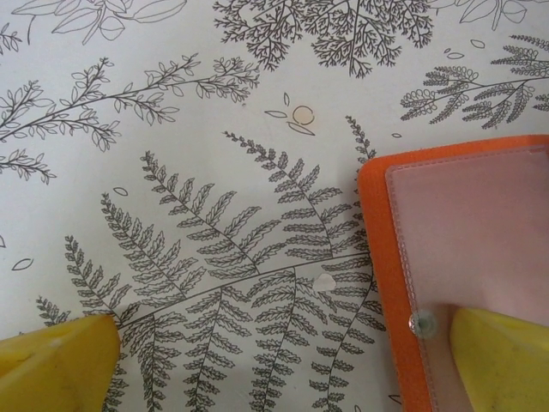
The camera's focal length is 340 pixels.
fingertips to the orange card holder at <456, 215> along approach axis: 2.4 centimeters
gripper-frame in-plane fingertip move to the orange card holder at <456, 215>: 5.5 centimeters to the right and 2.4 centimeters up
